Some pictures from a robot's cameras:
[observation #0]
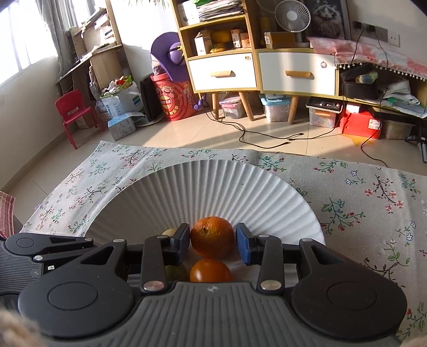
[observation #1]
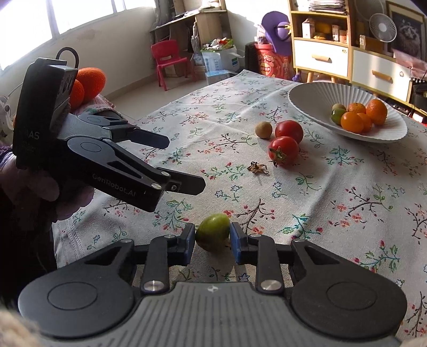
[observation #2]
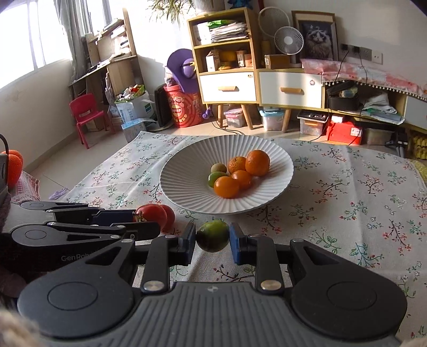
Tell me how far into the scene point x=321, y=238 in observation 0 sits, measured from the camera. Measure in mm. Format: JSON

{"value_mm": 114}

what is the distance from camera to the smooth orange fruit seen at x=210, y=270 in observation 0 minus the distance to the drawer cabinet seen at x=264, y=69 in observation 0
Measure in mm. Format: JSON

{"value_mm": -649}

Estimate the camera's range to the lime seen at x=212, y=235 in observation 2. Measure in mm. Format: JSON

{"value_mm": 130}

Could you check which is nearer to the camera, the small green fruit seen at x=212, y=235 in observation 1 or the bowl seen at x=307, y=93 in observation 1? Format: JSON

{"value": "small green fruit"}

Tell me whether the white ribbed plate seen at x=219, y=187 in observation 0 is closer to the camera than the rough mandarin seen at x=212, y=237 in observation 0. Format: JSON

{"value": false}

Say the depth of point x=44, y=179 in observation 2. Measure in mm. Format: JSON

{"value_mm": 1258}

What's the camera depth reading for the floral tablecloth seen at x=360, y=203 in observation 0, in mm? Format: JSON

{"value_mm": 163}

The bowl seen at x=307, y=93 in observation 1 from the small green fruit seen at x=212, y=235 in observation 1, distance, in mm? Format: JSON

{"value_mm": 292}

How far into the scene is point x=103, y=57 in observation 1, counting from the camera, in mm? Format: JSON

{"value_mm": 1641}

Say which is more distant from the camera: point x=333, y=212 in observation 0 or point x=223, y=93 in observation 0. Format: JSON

{"value": "point x=223, y=93 in observation 0"}

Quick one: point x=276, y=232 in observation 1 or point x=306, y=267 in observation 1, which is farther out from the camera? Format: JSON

{"value": "point x=276, y=232 in observation 1"}

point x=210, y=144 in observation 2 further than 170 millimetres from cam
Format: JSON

{"value": true}

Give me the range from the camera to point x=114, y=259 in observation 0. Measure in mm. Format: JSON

{"value_mm": 65}

